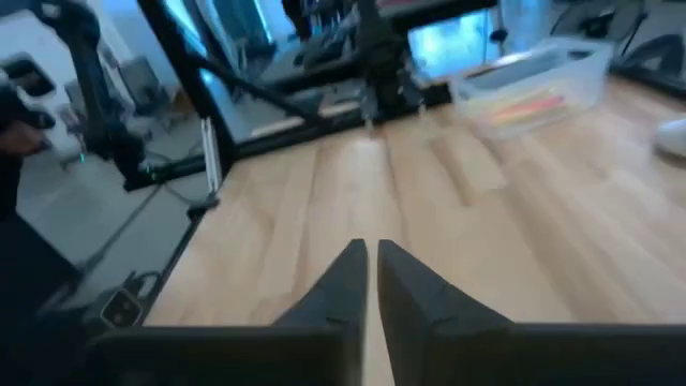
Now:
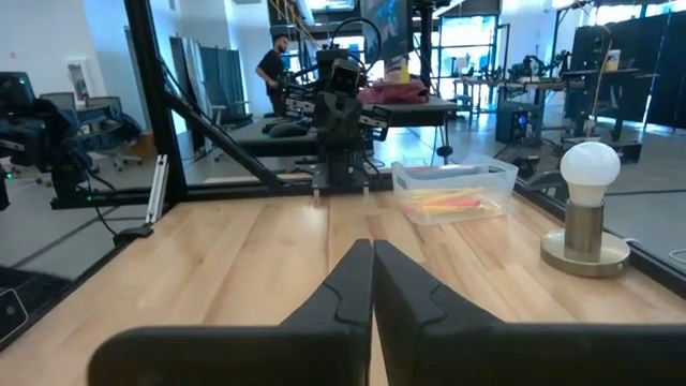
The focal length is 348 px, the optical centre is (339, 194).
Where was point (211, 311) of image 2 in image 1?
[298, 278]
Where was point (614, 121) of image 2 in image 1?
out of view
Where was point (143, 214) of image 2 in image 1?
[205, 181]
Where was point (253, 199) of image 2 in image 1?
[305, 143]
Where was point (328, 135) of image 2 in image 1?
[368, 55]
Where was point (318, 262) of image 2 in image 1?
[389, 205]
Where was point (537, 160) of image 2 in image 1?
[612, 14]
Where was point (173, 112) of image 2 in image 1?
[201, 70]
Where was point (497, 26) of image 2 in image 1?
out of view
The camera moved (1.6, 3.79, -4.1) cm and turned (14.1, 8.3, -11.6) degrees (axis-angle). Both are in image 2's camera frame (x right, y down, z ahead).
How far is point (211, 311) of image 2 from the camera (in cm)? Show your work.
Same point in image 1: (298, 278)
Lens distortion: small
Without the rotation = (298, 278) rotated by (-14.1, -8.3, 11.6) degrees = (211, 363)
Parallax in y = 363 - 311 = 52 px
Pixels from centre = 363 - 194 = 169 px
Depth = (focal length * move down - pixels from centre * move ahead) / parallax = (348 * 3.79 - 169 * (-4.1)) / 52 = (1318.92 - (-692.9)) / 52 = 2011.82 / 52 = 38.7 cm
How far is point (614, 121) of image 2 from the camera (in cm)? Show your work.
Same point in image 1: out of view, so can't triangulate
Depth ≈ 390.4 cm
